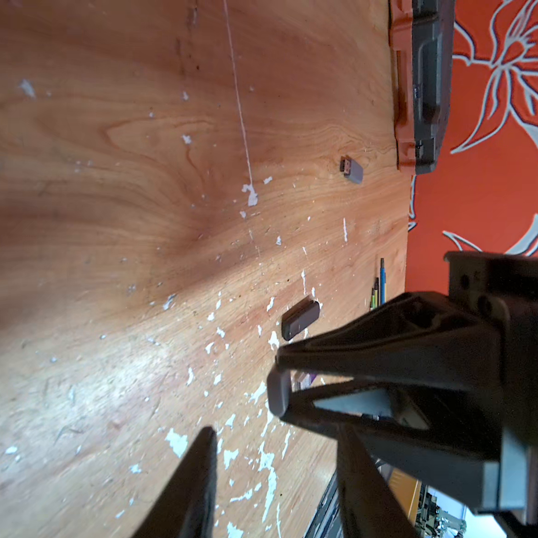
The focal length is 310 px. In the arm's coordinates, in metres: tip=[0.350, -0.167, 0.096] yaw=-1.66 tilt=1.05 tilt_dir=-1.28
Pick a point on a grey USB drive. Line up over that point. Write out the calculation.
Grey USB drive: at (352, 169)
Going straight down, the gripper lands at: (126, 374)
Offset right in the image ≈ 0.255 m
Offset up in the image ≈ 0.111 m
Image right, in the arm's axes = (cos(yaw), sin(yaw)) = (cos(-1.66), sin(-1.66)) = (-0.089, -0.996)
Image up, in the arm's axes = (-sin(yaw), cos(yaw)) = (0.996, -0.089)
Move = offset right · image right + offset up · image up = 0.255 · (-0.089, -0.996) + 0.111 · (0.996, -0.089) = (0.088, -0.264) m
Target = tip + move = (0.350, -0.167) + (0.088, -0.264) = (0.438, -0.431) m
Distance to move = √(0.088² + (-0.264)²) = 0.278 m
Lined up to begin with (within 0.02 m)? 0.278 ≥ 0.02, so no
